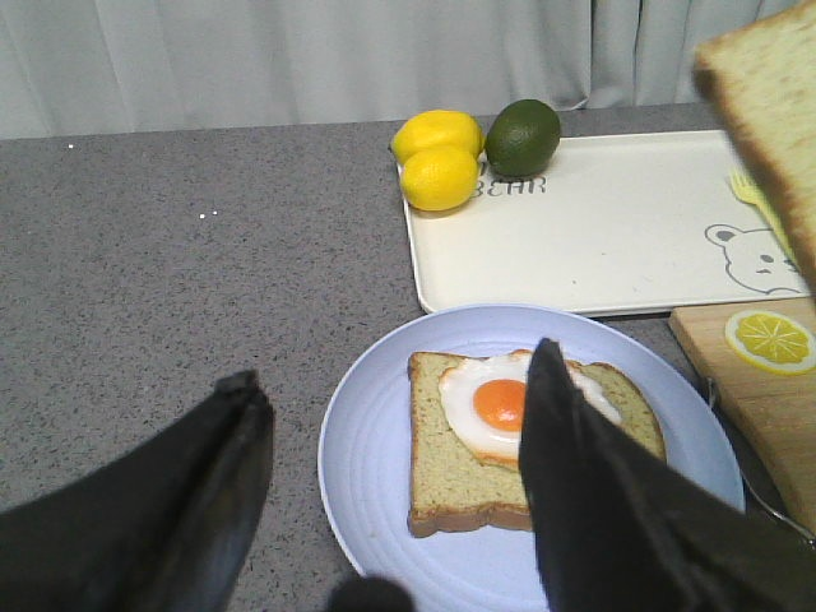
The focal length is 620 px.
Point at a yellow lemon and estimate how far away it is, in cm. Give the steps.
Pixel: (440, 175)
Opposite edges: (400, 178), (477, 178)
Span in pixels = 477 − 400 = 77 px
True span ≈ 6.8 cm
Distance = focal length × true span ÷ span in pixels = 620 × 6.8 ÷ 77 = 54.8 cm
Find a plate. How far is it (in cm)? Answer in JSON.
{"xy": [482, 570], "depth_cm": 31.8}
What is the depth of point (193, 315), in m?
0.473
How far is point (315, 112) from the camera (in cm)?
71.8
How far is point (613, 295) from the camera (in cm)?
47.9
